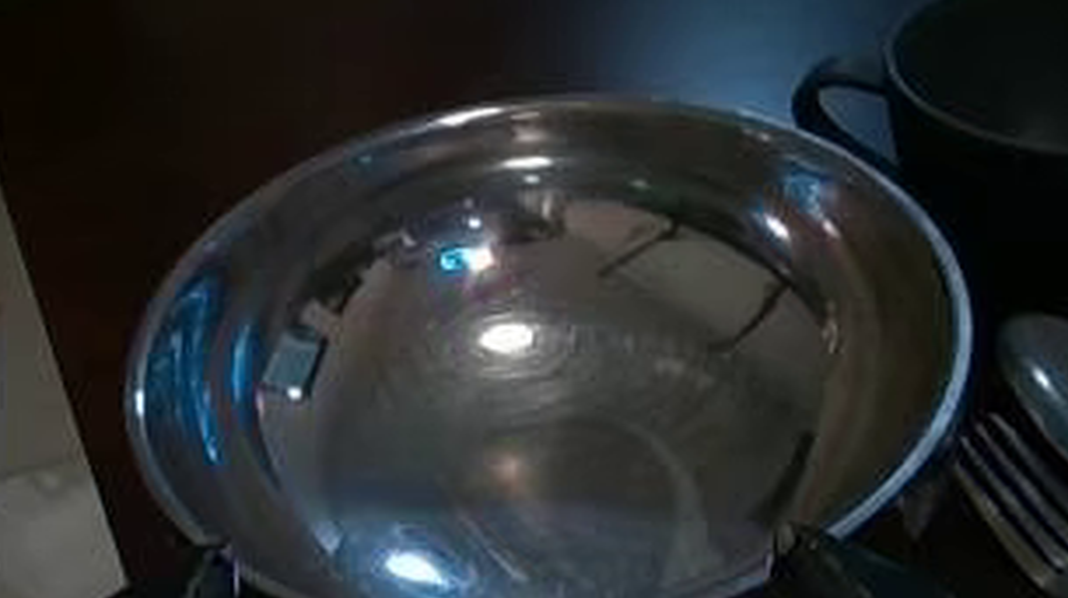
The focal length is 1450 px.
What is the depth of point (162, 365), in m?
0.33
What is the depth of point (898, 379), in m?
0.32
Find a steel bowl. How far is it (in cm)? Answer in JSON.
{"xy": [505, 375], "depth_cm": 36.7}
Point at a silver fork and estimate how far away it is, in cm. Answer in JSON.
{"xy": [1052, 533], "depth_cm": 32.5}
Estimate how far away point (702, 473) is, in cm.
33.5
